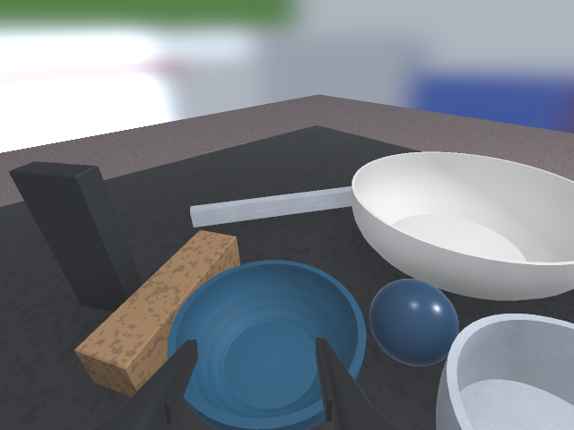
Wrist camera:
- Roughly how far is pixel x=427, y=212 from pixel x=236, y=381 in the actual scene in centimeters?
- about 21 cm
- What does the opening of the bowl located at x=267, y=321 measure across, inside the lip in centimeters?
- about 8 cm
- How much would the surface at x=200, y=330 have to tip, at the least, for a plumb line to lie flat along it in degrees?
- about 31 degrees
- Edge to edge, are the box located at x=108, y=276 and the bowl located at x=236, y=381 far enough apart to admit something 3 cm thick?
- yes
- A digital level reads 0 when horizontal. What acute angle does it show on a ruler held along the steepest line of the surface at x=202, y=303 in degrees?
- about 83 degrees
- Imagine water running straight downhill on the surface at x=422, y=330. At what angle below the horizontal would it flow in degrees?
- about 50 degrees
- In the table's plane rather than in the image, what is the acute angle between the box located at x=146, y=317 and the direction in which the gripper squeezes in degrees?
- about 70 degrees
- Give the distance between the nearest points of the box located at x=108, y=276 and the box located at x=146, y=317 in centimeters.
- about 1 cm
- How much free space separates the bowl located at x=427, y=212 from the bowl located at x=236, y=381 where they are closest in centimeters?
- about 4 cm
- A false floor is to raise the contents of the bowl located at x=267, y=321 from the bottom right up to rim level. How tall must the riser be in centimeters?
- about 3 cm
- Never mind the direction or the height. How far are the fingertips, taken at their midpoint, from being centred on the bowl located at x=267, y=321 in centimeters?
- about 2 cm
